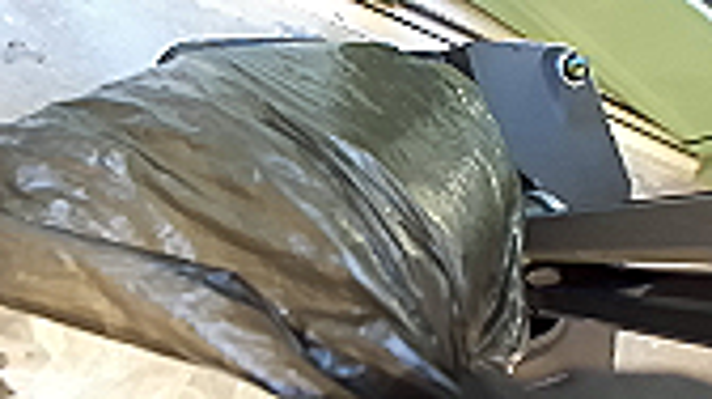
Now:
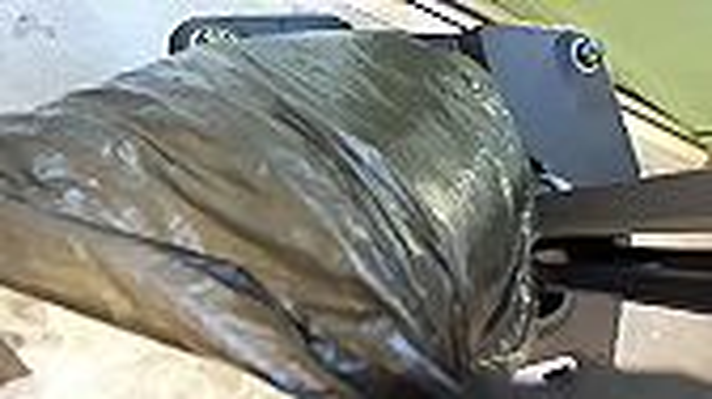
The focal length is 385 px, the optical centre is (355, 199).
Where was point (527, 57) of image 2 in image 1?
[514, 73]
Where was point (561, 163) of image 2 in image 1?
[551, 179]
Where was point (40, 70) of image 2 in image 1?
[28, 95]
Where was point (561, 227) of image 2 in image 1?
[549, 250]
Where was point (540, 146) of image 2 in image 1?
[529, 161]
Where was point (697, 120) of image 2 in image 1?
[686, 129]
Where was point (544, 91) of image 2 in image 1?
[532, 106]
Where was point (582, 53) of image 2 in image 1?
[569, 68]
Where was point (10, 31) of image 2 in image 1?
[1, 57]
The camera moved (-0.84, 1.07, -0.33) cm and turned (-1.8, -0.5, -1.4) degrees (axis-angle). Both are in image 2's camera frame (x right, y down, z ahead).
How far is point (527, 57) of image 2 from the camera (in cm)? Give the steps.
In image 1: (514, 73)
Lens distortion: small
Corrected for the turn = (514, 73) rotated by (1.8, 0.5, 1.4) degrees = (523, 63)
Disparity in y = 63 − 57 = 6 px, too small to triangulate
Depth by eye ≈ 58.8 cm
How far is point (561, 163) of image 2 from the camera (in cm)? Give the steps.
In image 1: (551, 179)
Lens distortion: small
Corrected for the turn = (551, 179) rotated by (1.8, 0.5, 1.4) degrees = (556, 172)
Disparity in y = 172 − 163 = 9 px, too small to triangulate
Depth by eye ≈ 56.6 cm
